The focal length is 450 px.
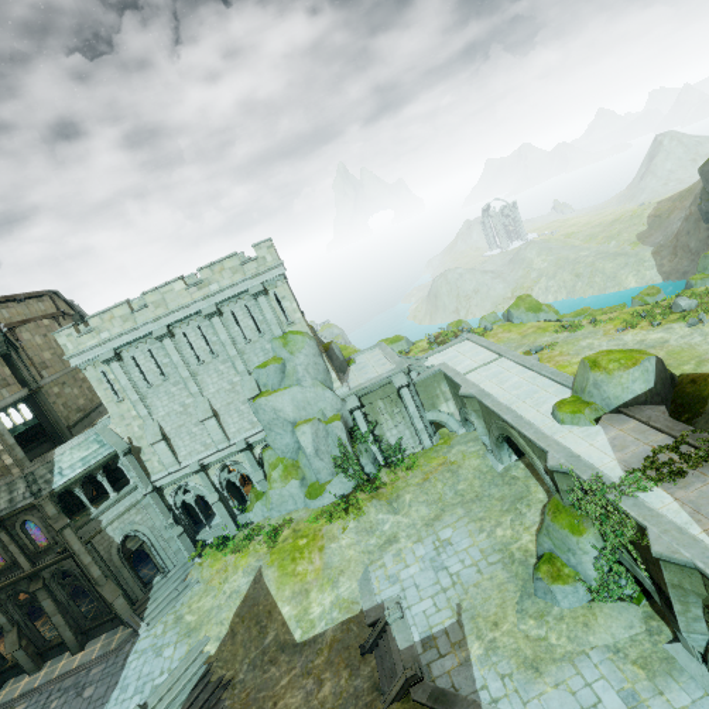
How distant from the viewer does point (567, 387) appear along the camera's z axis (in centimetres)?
2165

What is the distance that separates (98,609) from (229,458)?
12056 millimetres

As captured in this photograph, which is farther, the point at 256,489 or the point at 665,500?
the point at 256,489

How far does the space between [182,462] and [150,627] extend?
9.24 m

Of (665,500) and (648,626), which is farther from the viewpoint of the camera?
(648,626)

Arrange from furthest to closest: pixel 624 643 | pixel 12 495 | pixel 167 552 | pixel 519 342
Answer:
pixel 519 342 > pixel 167 552 > pixel 12 495 > pixel 624 643

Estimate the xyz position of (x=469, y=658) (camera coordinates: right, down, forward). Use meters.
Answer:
(4.26, 11.22, 16.62)

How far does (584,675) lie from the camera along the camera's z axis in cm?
1445

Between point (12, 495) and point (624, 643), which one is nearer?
point (624, 643)

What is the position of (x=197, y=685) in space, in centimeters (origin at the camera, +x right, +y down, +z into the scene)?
(-735, 1553, 2161)

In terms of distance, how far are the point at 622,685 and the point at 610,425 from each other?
854 centimetres

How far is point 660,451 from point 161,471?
89.8ft

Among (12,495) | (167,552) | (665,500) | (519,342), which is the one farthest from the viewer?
(519,342)

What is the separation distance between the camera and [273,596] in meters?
23.9

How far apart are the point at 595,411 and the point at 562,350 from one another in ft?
63.9

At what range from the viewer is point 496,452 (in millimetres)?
25762

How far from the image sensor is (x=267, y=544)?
90.1 ft

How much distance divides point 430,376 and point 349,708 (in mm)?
18664

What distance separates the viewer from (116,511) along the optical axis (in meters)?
28.2

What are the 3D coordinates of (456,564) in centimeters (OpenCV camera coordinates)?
(479, 977, 2098)

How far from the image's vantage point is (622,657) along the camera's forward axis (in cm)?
1445

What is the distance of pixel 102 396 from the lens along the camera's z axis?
2857 centimetres

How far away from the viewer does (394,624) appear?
19.4 metres
